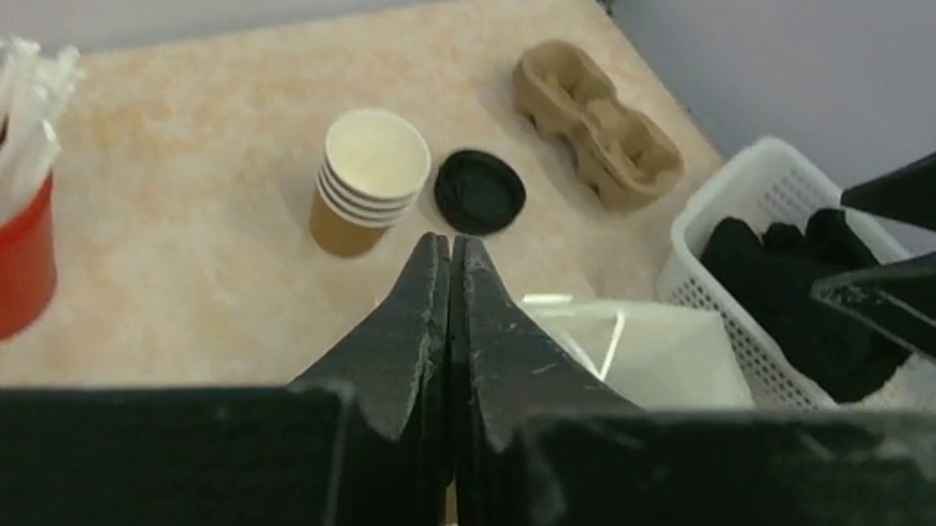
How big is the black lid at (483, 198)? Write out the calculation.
True size ≈ 8.9 cm
Edge pixels: (445, 161), (508, 223)
Size in the image = √((508 − 445)² + (223 − 161)²) = 88 px
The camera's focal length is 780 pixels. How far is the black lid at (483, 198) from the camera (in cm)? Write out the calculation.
Depth = focal length × true size ÷ size in the image = 780 × 8.9 ÷ 88 = 78.9 cm
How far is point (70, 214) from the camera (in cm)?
64.8
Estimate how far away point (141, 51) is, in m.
0.772
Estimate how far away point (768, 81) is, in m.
1.007
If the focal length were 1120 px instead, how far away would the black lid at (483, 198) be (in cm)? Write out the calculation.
Depth = focal length × true size ÷ size in the image = 1120 × 8.9 ÷ 88 = 113.3 cm
